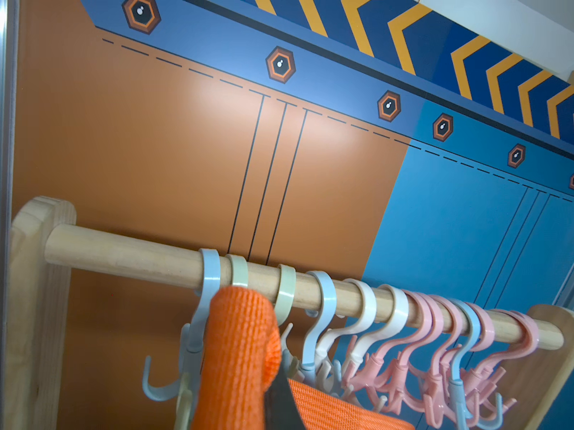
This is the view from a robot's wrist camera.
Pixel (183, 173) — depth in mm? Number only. 356
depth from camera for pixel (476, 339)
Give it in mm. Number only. 260
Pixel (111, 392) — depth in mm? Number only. 412
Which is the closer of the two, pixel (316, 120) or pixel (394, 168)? pixel (316, 120)
